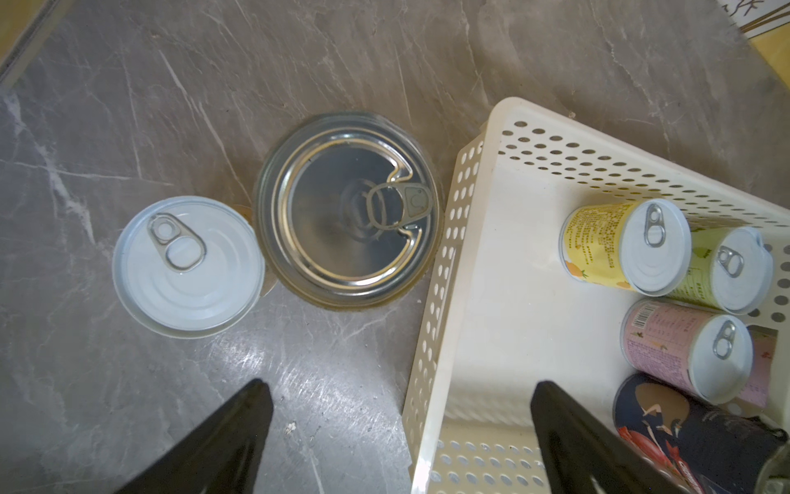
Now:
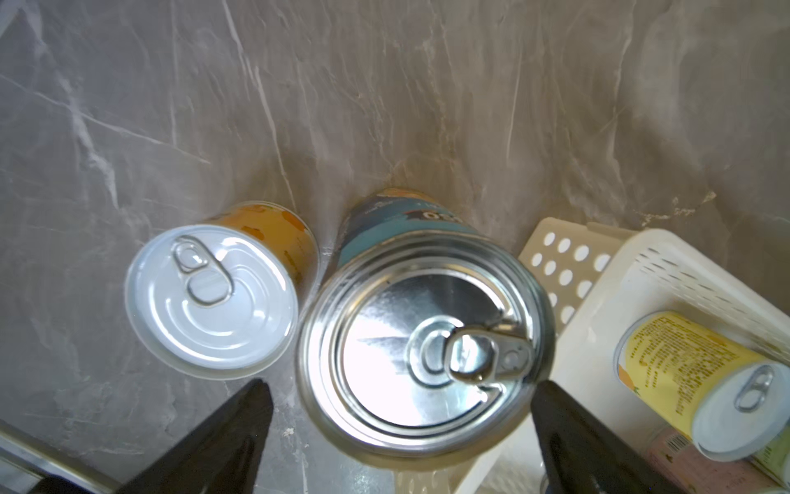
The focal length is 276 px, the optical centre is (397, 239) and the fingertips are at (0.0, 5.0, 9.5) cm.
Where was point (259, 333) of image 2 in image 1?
[234, 285]
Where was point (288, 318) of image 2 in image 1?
[255, 263]
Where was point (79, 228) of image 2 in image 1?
[59, 270]
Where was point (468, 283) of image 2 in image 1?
[366, 150]
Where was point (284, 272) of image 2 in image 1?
[245, 222]
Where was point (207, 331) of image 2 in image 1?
[190, 295]
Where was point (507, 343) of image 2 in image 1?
[409, 189]
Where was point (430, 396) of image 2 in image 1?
[369, 248]
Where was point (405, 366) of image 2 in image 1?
[343, 228]
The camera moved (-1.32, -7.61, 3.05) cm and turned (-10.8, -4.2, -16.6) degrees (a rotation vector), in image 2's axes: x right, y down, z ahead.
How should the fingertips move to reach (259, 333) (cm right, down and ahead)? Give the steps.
Same point in image 1: (234, 285)
Lens distortion: small
Corrected for the turn = (234, 285) rotated by (10.8, 4.2, 16.6) degrees = (261, 189)
Shift in y = 189 - 333 = -144 px
Pixels from centre = 189 - 239 = -50 px
Depth = (focal length * move down - pixels from centre * move ahead) / shift = (276 * (-7.61) - (-50) * 3.05) / (-144) = (-2100.36 - (-152.5)) / (-144) = -1947.86 / (-144) = 13.5 cm
Right of the camera ≈ -6.8 cm
Down from the camera ≈ 4.3 cm
From the fingertips = (right, down, depth) - fingertips = (-6.8, 4.3, 13.5) - (0.0, 5.0, 9.5) = (-6.8, -0.7, 4.0) cm
Between the fingers? no
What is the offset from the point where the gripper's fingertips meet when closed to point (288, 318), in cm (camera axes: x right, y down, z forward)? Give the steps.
Same point in image 1: (255, 263)
Lens distortion: small
Corrected for the turn = (255, 263) rotated by (10.8, 4.2, 16.6) degrees = (284, 174)
Shift in y = 174 - 318 = -144 px
Pixels from centre = 174 - 239 = -65 px
Depth = (focal length * move down - pixels from centre * move ahead) / shift = (276 * (-7.61) - (-65) * 3.05) / (-144) = (-2100.36 - (-198.25)) / (-144) = -1902.11 / (-144) = 13.2 cm
Right of the camera ≈ -5.2 cm
Down from the camera ≈ 3.5 cm
From the fingertips = (right, down, depth) - fingertips = (-5.2, 3.5, 13.2) - (0.0, 5.0, 9.5) = (-5.2, -1.5, 3.7) cm
Between the fingers? no
